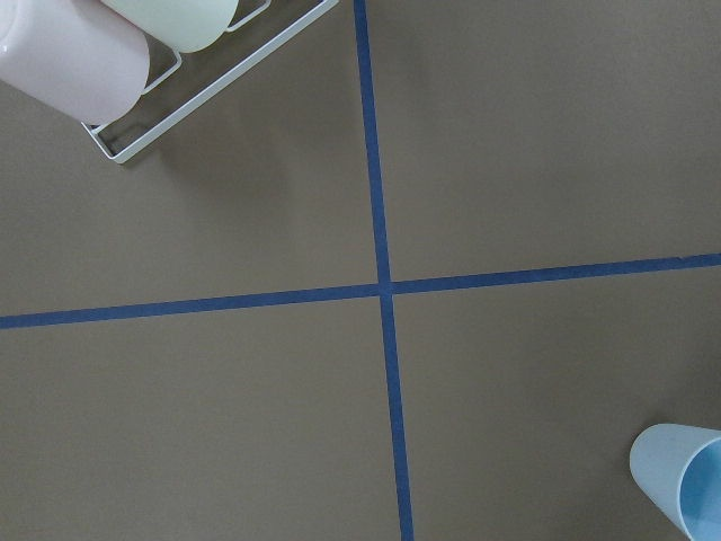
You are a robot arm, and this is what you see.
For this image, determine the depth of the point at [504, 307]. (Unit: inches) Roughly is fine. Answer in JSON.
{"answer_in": 16}
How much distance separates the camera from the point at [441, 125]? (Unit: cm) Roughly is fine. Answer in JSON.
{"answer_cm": 42}
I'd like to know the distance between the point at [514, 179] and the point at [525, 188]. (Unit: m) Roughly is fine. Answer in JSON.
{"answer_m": 0.01}
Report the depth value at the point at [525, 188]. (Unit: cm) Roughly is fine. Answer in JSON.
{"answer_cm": 42}
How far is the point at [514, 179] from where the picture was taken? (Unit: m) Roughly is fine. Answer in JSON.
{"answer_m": 0.42}
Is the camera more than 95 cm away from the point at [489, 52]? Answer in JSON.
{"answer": false}
